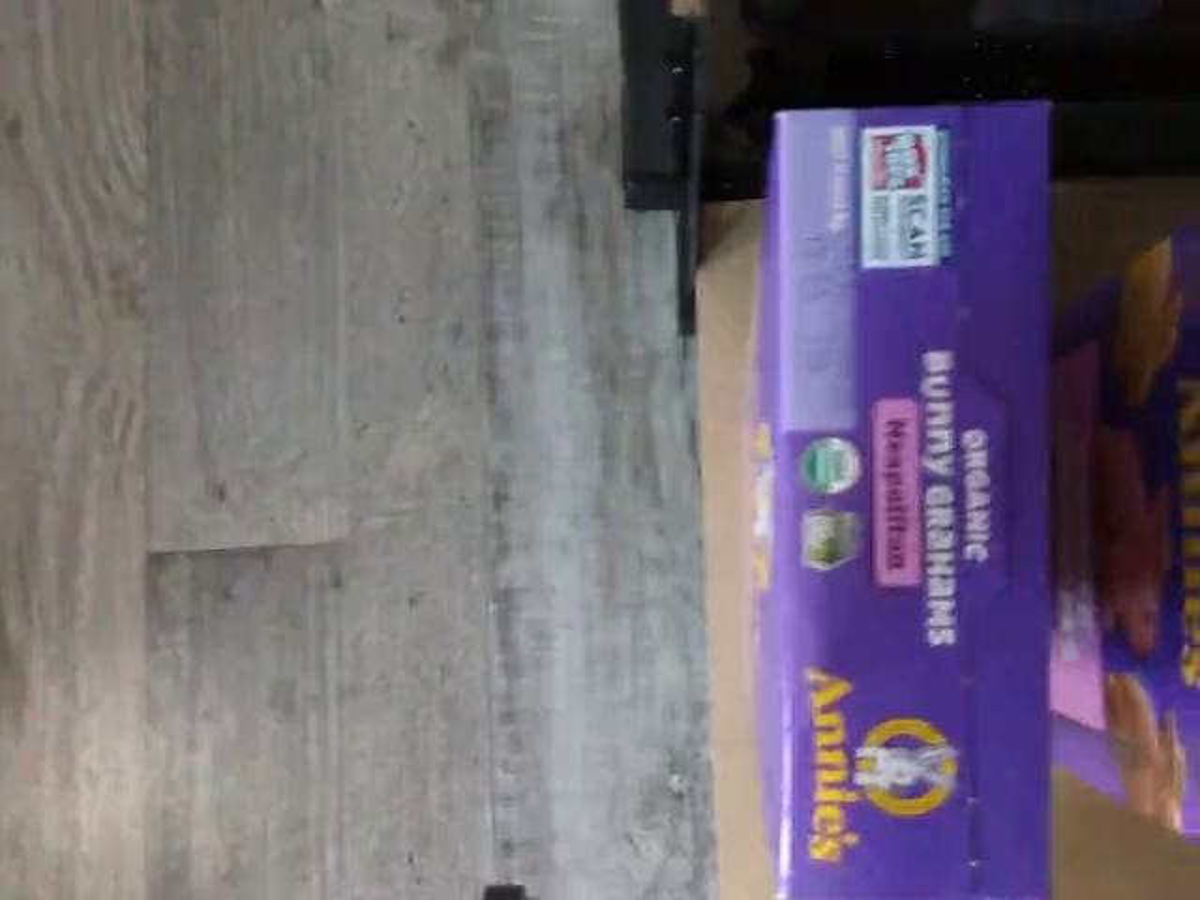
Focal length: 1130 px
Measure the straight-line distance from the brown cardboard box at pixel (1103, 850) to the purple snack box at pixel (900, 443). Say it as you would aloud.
Twenty-five centimetres.
